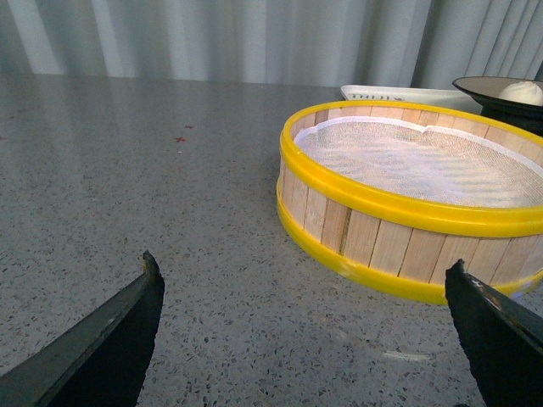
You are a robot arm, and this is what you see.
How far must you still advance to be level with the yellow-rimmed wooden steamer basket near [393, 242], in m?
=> 0.082
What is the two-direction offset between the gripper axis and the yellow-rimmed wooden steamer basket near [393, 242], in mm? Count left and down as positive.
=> -62, 45
